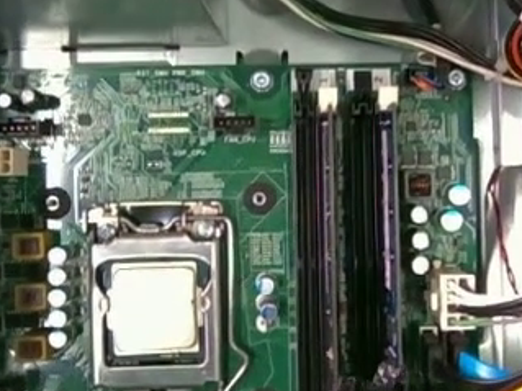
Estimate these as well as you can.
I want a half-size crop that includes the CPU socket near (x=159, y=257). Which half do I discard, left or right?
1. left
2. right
2. right
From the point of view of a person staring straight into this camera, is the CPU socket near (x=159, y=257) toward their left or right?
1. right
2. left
1. right
